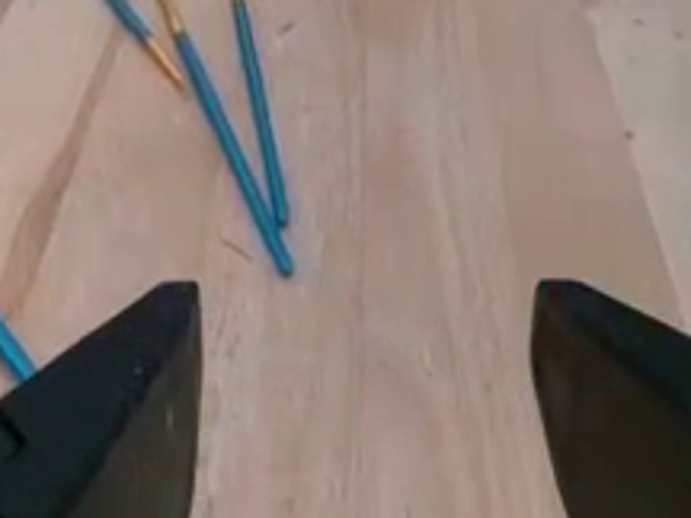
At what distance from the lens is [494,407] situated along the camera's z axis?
0.28 m

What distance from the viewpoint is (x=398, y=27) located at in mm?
416

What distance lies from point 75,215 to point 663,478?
10.11 inches

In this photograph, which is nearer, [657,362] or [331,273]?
[657,362]

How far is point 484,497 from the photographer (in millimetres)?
259

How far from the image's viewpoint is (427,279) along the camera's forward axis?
0.31 meters

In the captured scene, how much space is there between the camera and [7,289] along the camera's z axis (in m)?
0.29

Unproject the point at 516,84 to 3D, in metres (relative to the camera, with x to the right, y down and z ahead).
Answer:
(0.065, -0.067, 0.395)

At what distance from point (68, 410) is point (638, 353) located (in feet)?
0.15

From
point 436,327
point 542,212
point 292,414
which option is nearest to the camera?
point 292,414

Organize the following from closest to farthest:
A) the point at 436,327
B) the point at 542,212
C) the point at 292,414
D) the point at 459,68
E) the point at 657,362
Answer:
the point at 657,362 → the point at 292,414 → the point at 436,327 → the point at 542,212 → the point at 459,68

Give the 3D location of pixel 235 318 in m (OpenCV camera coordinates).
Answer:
(-0.031, 0.016, 0.291)

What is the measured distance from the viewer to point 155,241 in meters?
0.31

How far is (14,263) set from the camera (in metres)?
0.30

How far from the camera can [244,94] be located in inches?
14.59

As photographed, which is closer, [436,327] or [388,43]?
[436,327]

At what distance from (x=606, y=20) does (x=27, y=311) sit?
277 mm

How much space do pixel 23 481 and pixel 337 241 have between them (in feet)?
0.84

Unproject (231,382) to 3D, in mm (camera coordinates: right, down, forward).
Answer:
(-30, 32, 275)

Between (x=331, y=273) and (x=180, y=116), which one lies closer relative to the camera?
(x=331, y=273)

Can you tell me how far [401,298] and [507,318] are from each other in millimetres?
30

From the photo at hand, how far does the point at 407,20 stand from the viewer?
421mm

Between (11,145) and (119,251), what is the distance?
0.206 ft
